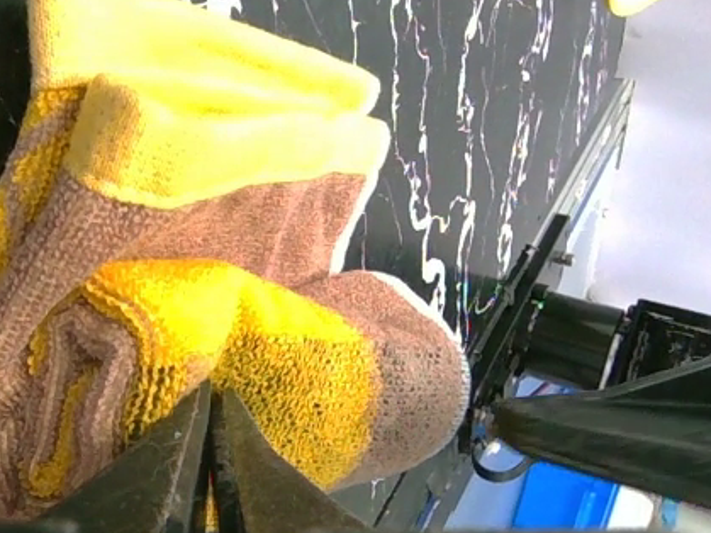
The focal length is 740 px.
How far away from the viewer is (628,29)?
2.231 feet

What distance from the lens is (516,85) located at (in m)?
0.397

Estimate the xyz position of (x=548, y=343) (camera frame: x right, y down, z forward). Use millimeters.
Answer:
(126, 53, 522)

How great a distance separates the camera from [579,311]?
523mm

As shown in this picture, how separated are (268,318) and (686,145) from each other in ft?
2.197

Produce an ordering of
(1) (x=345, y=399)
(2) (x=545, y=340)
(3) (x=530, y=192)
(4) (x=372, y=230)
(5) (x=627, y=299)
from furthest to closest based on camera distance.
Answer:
(5) (x=627, y=299)
(2) (x=545, y=340)
(3) (x=530, y=192)
(4) (x=372, y=230)
(1) (x=345, y=399)

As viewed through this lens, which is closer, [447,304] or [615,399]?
[615,399]

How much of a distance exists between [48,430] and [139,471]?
0.104 ft

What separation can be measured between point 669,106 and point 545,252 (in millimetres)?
242

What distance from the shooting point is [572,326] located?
0.518 meters

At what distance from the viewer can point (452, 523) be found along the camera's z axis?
21.03 inches

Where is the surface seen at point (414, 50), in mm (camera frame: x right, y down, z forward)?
(19, -75, 269)

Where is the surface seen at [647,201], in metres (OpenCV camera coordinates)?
(0.276, -0.062, 0.780)

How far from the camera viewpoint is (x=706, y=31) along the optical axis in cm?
65.9

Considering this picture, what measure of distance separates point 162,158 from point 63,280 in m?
0.024

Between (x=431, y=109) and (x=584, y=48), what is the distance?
0.274m

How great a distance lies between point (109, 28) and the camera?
4.56 inches

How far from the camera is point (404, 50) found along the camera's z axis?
26.1 centimetres

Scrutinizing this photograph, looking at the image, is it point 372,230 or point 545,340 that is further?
point 545,340

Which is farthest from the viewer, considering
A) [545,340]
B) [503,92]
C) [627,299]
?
[627,299]

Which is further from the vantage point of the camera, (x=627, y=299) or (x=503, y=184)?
(x=627, y=299)

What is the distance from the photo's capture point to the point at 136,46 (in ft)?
0.396

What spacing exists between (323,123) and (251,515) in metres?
0.103
